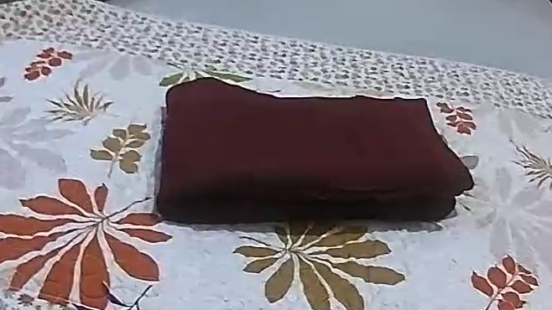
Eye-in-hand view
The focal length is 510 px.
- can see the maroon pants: yep
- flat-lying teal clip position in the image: no flat-lying teal clip in this image
